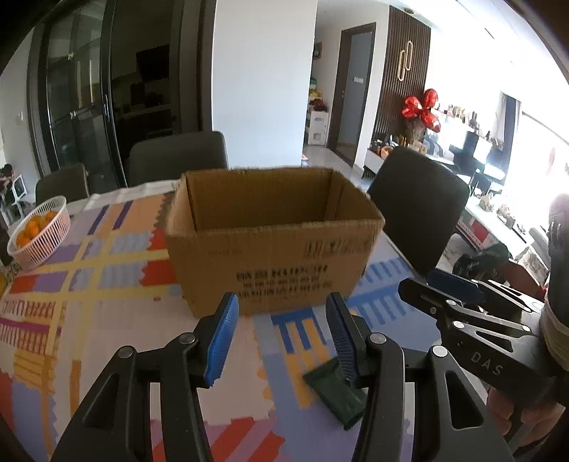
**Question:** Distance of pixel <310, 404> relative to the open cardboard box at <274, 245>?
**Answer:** The direct distance between the open cardboard box at <274, 245> and pixel <310, 404> works out to 19.0 cm.

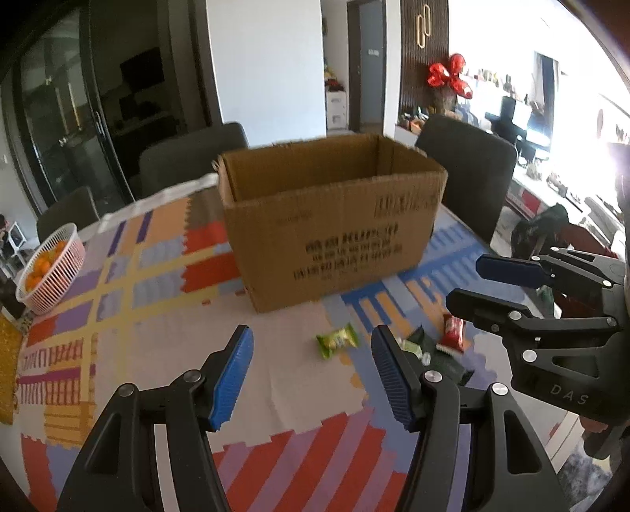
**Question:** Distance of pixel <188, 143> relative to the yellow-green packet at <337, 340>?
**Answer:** The direct distance between the yellow-green packet at <337, 340> and pixel <188, 143> works out to 71.4 cm.

